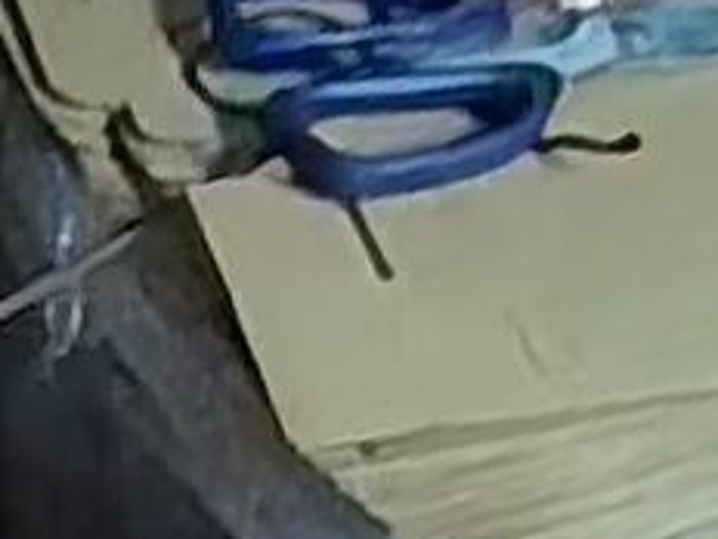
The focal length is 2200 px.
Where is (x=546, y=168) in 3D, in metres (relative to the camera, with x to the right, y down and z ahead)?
(0.044, -0.024, 0.529)

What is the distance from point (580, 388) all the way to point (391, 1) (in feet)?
0.409

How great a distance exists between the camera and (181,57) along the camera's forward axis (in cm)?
53.6

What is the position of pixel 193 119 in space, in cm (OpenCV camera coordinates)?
(-3.9, -3.6, 52.3)

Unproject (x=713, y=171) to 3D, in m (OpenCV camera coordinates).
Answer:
(0.086, -0.024, 0.542)

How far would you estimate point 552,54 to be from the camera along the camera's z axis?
55.7 centimetres

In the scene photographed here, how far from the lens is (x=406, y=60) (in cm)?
54.5

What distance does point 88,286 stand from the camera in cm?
51.5

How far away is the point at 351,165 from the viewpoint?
520 mm

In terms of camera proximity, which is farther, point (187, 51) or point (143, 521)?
point (143, 521)

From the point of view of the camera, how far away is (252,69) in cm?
53.5

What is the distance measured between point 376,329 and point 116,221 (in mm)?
72

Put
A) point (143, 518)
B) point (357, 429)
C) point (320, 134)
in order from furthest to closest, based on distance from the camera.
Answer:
point (143, 518)
point (320, 134)
point (357, 429)

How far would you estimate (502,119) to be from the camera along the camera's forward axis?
535mm

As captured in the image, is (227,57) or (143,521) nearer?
(227,57)

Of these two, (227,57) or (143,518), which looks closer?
(227,57)

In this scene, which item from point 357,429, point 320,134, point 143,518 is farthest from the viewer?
point 143,518

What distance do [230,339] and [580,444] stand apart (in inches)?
3.35

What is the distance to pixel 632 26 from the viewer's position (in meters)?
0.578

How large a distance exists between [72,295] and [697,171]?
6.07 inches

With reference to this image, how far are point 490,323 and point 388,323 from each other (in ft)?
0.074

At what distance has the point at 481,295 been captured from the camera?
492mm

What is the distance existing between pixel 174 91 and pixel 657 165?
0.117 m
